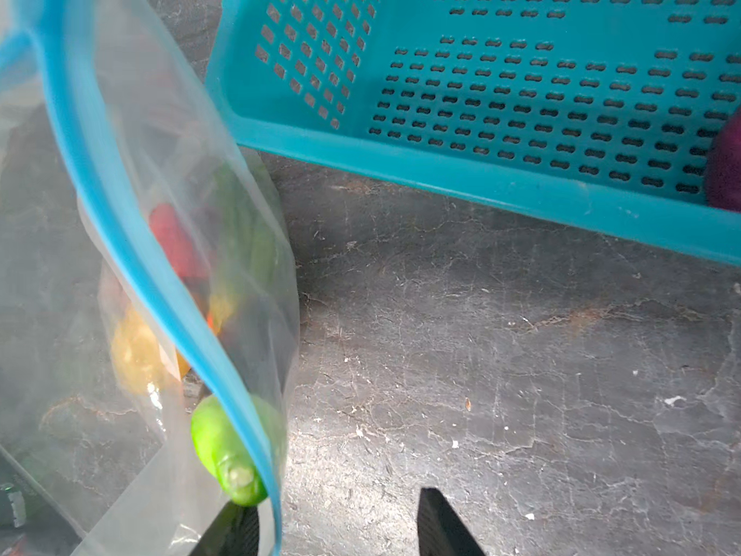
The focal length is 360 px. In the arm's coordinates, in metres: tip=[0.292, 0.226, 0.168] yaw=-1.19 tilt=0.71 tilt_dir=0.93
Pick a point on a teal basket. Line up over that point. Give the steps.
Teal basket: at (553, 111)
Where the gripper would land: (432, 421)
Offset right in the image ≈ 0.078 m
Offset up in the image ≈ 0.174 m
Image right, in the arm's axes = (cos(yaw), sin(yaw)) = (cos(-1.19), sin(-1.19)) = (0.372, -0.928)
Image up, in the arm's axes = (-sin(yaw), cos(yaw)) = (0.928, 0.372)
Move = offset right × image right + offset up × image up = 0.078 × (0.372, -0.928) + 0.174 × (0.928, 0.372) = (0.190, -0.008) m
New position = tip + move = (0.292, 0.226) + (0.190, -0.008) = (0.482, 0.218) m
Distance to move = √(0.190² + (-0.008)²) = 0.190 m
Lined up to begin with (within 0.02 m)? 0.190 ≥ 0.02, so no
